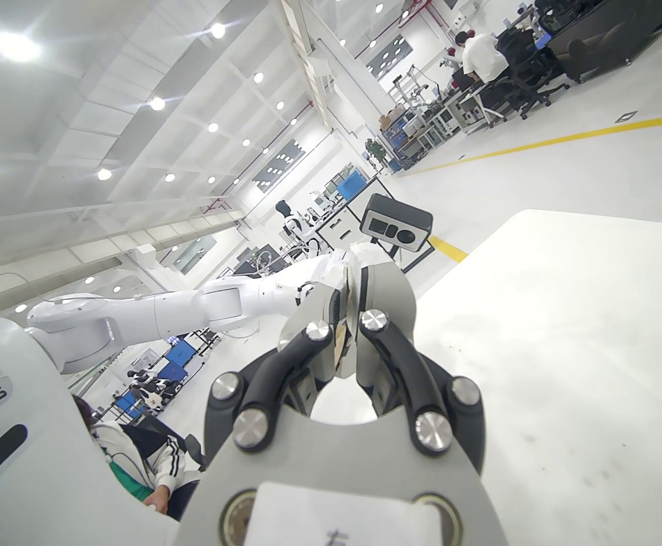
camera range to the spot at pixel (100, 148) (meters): 3.34
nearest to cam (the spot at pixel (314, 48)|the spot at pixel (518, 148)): spot at pixel (518, 148)
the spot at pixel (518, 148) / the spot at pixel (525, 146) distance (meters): 0.08
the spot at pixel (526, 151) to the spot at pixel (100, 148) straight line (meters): 5.45
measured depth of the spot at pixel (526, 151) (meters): 2.47
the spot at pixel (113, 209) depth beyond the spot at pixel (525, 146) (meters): 1.75
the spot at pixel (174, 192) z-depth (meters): 5.46
